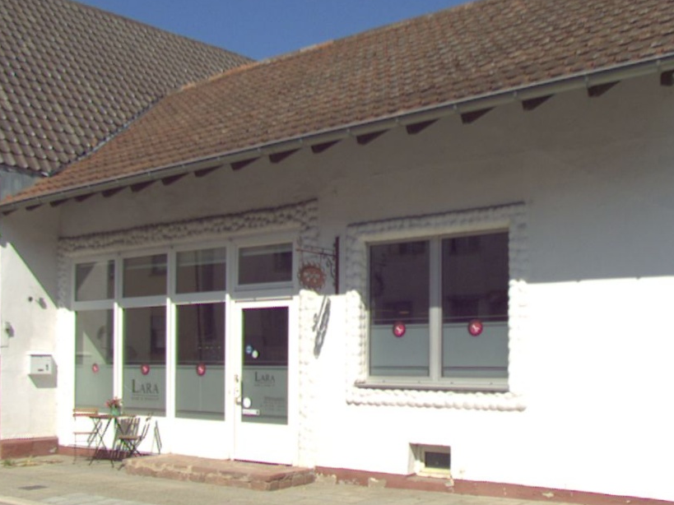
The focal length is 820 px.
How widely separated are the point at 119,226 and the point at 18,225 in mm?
1816

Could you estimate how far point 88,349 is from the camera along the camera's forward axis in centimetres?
1387

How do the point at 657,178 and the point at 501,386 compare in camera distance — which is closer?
the point at 657,178

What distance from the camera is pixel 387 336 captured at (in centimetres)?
981

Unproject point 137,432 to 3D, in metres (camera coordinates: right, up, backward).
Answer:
(-2.99, -2.62, -12.15)

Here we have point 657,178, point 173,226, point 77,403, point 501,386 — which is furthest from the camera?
point 77,403

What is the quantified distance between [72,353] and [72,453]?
1577mm

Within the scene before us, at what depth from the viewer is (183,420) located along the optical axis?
38.2ft

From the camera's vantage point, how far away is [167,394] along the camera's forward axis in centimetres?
1170

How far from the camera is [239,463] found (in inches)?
421

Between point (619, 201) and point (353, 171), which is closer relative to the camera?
point (619, 201)

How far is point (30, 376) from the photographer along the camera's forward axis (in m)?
13.2

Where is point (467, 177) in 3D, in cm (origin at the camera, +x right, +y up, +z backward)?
(143, 80, -917)

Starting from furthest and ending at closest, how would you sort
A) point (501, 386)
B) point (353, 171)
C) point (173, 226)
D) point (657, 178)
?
1. point (173, 226)
2. point (353, 171)
3. point (501, 386)
4. point (657, 178)

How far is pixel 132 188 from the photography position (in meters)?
11.2

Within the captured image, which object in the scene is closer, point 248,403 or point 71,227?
point 248,403

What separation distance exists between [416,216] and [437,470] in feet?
9.36

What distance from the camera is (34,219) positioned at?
13572 mm

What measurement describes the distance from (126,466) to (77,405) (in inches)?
101

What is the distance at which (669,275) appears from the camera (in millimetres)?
7767

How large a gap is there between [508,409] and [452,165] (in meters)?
2.70

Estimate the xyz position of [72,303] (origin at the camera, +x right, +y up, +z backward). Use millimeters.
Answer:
(-4316, -815, -13439)

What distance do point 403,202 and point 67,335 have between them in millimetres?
6637
